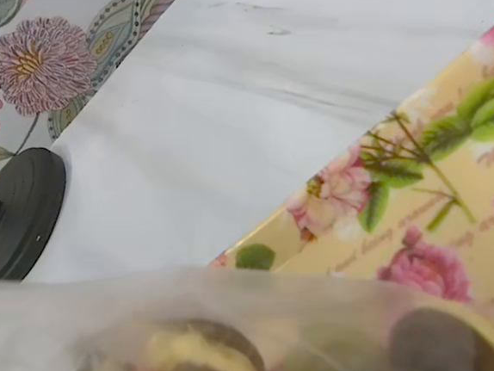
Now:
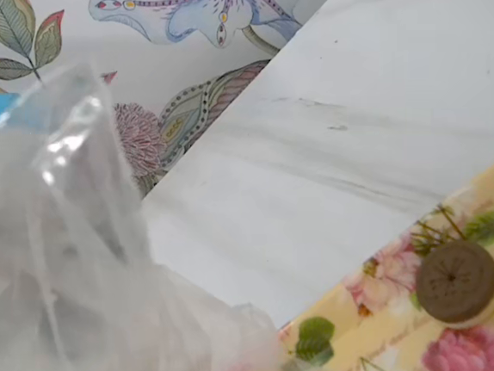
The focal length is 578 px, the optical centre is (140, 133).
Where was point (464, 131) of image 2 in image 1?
[419, 28]
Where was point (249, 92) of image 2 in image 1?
[182, 0]
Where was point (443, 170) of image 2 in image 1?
[396, 74]
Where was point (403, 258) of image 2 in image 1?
[351, 174]
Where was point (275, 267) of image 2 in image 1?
[211, 190]
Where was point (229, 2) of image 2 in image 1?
out of view
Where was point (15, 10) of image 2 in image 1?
out of view
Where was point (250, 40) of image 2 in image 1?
out of view
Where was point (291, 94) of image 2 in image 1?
out of view
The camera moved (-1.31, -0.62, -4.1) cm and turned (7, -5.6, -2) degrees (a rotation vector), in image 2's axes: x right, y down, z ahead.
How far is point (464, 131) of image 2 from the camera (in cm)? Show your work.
In image 1: (419, 28)
Lens distortion: small, but non-square pixels can throw off triangulation
Estimated depth ≈ 25.9 cm
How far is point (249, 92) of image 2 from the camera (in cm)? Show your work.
In image 1: (182, 0)
Lens distortion: small, but non-square pixels can throw off triangulation
Estimated depth ≈ 44.6 cm
